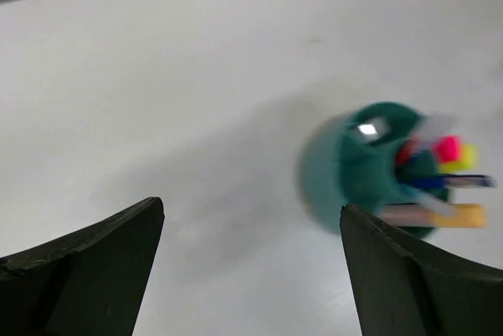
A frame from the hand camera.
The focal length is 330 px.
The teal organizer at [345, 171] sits 35.6 centimetres from the camera.
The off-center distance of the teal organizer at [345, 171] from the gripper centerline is 9.4 centimetres right.
